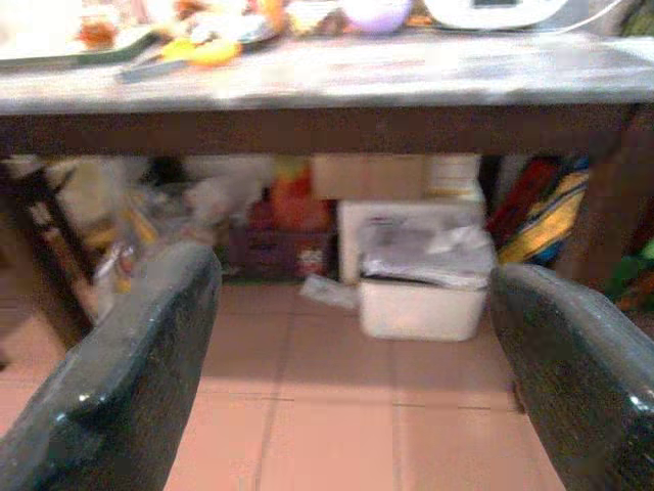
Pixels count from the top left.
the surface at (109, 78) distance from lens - 60.3 cm
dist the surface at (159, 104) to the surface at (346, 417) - 73.0 cm
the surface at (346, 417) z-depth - 92.1 cm
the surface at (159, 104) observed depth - 53.7 cm
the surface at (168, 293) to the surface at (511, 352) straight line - 7.3 cm
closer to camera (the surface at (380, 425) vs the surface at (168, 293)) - the surface at (168, 293)
